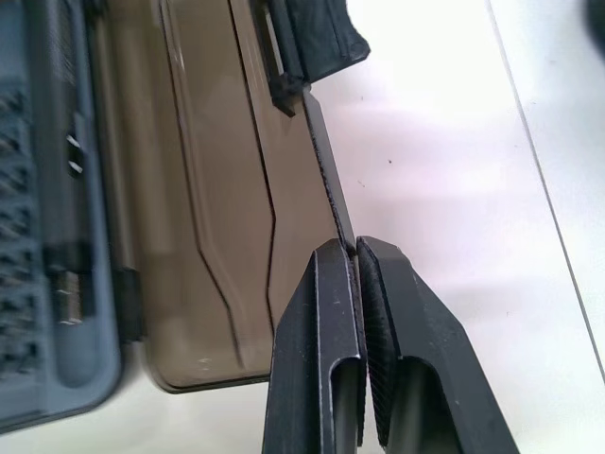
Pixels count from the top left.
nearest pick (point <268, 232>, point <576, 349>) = Point <268, 232>.
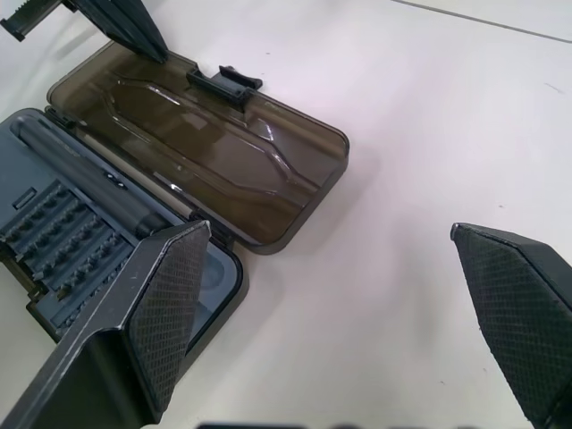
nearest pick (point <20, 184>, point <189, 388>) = Point <189, 388>.
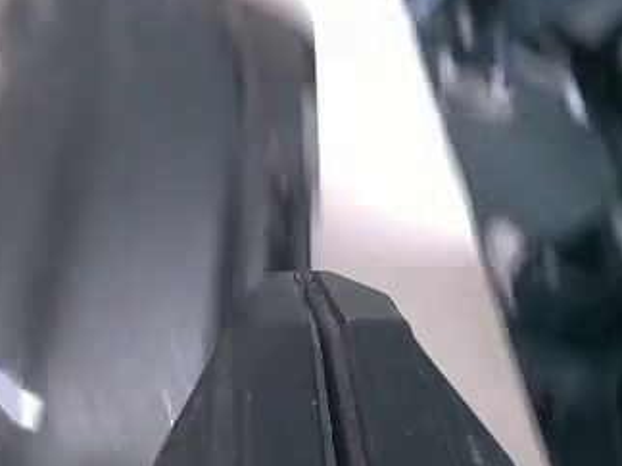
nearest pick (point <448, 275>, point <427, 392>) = Point <427, 392>.
